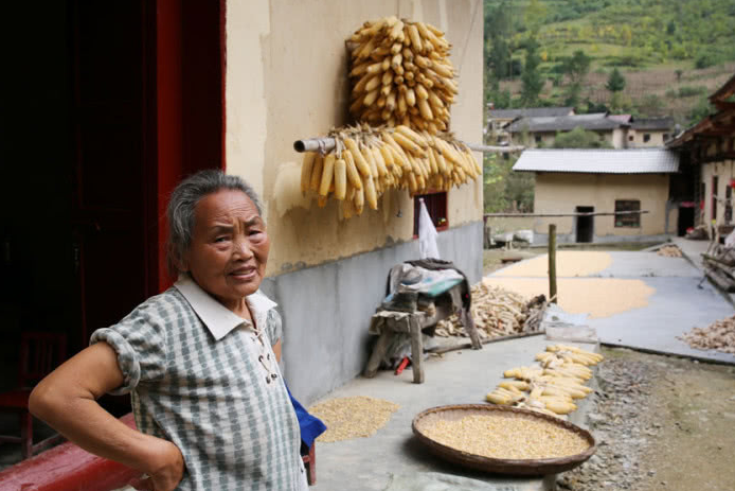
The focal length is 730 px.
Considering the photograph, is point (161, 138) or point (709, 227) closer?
point (161, 138)

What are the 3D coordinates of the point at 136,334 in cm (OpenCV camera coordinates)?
(-57, 22, 182)

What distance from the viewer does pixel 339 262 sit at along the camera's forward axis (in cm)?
708

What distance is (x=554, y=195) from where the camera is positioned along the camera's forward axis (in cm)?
3162

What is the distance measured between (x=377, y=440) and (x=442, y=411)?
62cm

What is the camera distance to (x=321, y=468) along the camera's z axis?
4970 mm

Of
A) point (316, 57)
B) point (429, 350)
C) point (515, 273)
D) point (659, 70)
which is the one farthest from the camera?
point (659, 70)

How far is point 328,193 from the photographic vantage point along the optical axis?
21.7 ft

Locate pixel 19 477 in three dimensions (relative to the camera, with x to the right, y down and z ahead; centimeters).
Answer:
(-173, 116, 367)

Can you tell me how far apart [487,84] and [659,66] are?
1992 cm

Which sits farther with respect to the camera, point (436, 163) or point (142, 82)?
point (436, 163)

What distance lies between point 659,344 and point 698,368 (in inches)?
39.7

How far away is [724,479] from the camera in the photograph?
5.54m

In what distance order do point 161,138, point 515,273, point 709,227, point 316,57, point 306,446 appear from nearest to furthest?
point 306,446, point 161,138, point 316,57, point 515,273, point 709,227

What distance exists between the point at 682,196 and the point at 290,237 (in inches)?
1100

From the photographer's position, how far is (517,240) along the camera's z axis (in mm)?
31447

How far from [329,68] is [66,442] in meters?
4.05

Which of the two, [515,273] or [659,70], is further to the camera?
[659,70]

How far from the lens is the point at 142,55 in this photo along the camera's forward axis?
16.2 ft

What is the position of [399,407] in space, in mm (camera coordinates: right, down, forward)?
(285, 1429, 6382)

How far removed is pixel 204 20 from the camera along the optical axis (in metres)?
5.11

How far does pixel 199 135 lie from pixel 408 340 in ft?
11.6

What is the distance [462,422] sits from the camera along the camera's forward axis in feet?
18.5
